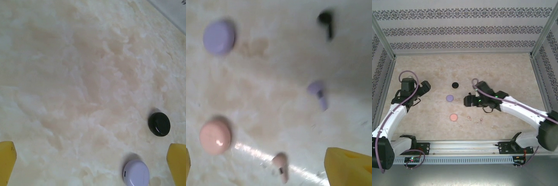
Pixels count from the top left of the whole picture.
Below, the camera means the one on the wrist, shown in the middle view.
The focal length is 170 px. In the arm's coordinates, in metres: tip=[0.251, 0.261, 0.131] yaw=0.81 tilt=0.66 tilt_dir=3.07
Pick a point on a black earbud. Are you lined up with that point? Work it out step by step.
Black earbud: pixel (326, 22)
Spot straight below the gripper: (301, 126)
Offset right in the picture ≈ 0.032 m
Offset up in the picture ≈ 0.116 m
Picture right, in the arm's axes = (cos(yaw), sin(yaw)) = (cos(0.81), sin(0.81)) = (0.689, 0.724)
Picture up, in the arm's axes = (-sin(yaw), cos(yaw)) = (-0.724, 0.689)
Move = offset right · picture right + offset up · picture up = 0.032 · (0.689, 0.724) + 0.116 · (-0.724, 0.689) = (-0.062, 0.103) m
Target = tip + move = (0.251, 0.261) + (-0.062, 0.103) = (0.189, 0.364) m
Length of the move = √((-0.062)² + 0.103²) = 0.120 m
Lined up (within 0.02 m)? 0.120 ≥ 0.02, so no
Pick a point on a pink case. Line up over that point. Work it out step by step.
Pink case: pixel (215, 136)
Spot straight below the gripper: (301, 126)
Offset right in the picture ≈ -0.114 m
Offset up in the picture ≈ -0.020 m
Picture right, in the arm's axes = (cos(yaw), sin(yaw)) = (cos(0.81), sin(0.81)) = (0.689, 0.724)
Picture up, in the arm's axes = (-sin(yaw), cos(yaw)) = (-0.724, 0.689)
Move = offset right · picture right + offset up · picture up = -0.114 · (0.689, 0.724) + (-0.020) · (-0.724, 0.689) = (-0.064, -0.096) m
Target = tip + move = (0.251, 0.261) + (-0.064, -0.096) = (0.187, 0.165) m
Length of the move = √((-0.064)² + (-0.096)²) = 0.115 m
Already lined up (within 0.02 m)? 0.115 ≥ 0.02, so no
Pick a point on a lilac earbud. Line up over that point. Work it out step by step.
Lilac earbud: pixel (318, 93)
Spot straight below the gripper: (301, 126)
Offset right in the picture ≈ 0.021 m
Offset up in the picture ≈ 0.038 m
Picture right, in the arm's axes = (cos(yaw), sin(yaw)) = (cos(0.81), sin(0.81)) = (0.689, 0.724)
Picture up, in the arm's axes = (-sin(yaw), cos(yaw)) = (-0.724, 0.689)
Move = offset right · picture right + offset up · picture up = 0.021 · (0.689, 0.724) + 0.038 · (-0.724, 0.689) = (-0.013, 0.041) m
Target = tip + move = (0.251, 0.261) + (-0.013, 0.041) = (0.238, 0.302) m
Length of the move = √((-0.013)² + 0.041²) = 0.043 m
Already lined up (within 0.02 m)? 0.043 ≥ 0.02, so no
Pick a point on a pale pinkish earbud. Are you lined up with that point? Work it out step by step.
Pale pinkish earbud: pixel (281, 166)
Spot straight below the gripper: (301, 126)
Offset right in the picture ≈ -0.024 m
Offset up in the picture ≈ -0.052 m
Picture right, in the arm's axes = (cos(yaw), sin(yaw)) = (cos(0.81), sin(0.81)) = (0.689, 0.724)
Picture up, in the arm's axes = (-sin(yaw), cos(yaw)) = (-0.724, 0.689)
Move = offset right · picture right + offset up · picture up = -0.024 · (0.689, 0.724) + (-0.052) · (-0.724, 0.689) = (0.021, -0.053) m
Target = tip + move = (0.251, 0.261) + (0.021, -0.053) = (0.272, 0.208) m
Length of the move = √(0.021² + (-0.053)²) = 0.057 m
Lined up (within 0.02 m)? 0.057 ≥ 0.02, so no
